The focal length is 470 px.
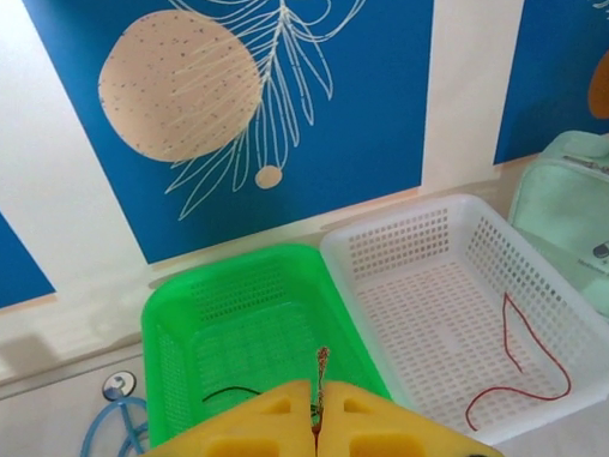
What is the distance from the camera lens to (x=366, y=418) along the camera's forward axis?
7.5cm

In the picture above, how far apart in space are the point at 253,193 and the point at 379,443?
575mm

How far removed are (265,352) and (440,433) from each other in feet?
2.045

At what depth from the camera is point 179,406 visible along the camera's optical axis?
57.1 cm

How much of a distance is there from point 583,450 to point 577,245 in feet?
0.818

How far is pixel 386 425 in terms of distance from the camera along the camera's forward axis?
7.2cm

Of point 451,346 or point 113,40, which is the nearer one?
point 113,40

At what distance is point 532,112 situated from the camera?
692 mm

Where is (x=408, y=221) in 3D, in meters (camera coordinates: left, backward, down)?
(-0.157, -0.715, -0.011)

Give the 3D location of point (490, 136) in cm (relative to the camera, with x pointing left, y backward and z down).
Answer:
(-27.8, -69.8, -13.7)

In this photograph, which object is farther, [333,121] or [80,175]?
[333,121]

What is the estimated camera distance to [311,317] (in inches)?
27.66

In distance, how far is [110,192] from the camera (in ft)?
1.864

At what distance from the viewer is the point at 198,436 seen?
0.070 metres

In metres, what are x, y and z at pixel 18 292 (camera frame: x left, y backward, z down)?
(0.373, -0.615, 0.083)

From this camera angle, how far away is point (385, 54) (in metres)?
0.564

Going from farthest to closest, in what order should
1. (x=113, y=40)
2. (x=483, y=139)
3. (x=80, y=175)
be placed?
(x=483, y=139) > (x=80, y=175) > (x=113, y=40)

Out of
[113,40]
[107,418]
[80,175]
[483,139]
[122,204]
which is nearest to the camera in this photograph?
[113,40]

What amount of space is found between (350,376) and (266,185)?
26.7 cm

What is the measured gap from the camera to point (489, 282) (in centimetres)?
70.0

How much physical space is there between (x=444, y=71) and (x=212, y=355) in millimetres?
499

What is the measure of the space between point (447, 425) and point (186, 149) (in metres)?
0.456

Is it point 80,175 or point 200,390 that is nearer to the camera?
point 80,175
